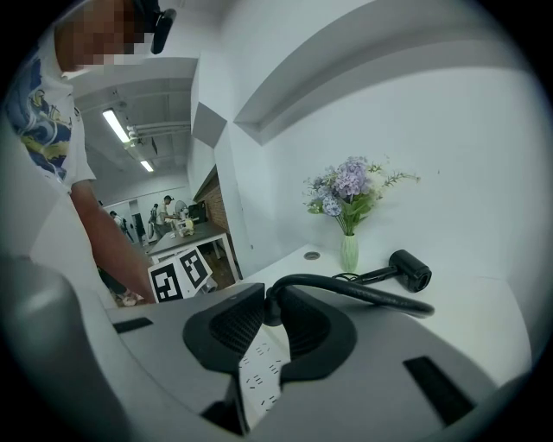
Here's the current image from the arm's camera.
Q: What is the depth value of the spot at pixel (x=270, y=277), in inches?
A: 17.2
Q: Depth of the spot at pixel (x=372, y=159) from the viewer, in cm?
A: 33.3
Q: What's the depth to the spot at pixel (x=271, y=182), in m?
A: 0.754
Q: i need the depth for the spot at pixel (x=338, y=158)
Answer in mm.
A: 421
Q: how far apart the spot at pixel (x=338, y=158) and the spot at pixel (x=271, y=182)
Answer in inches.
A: 16.4
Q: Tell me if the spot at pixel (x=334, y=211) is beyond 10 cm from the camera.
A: yes
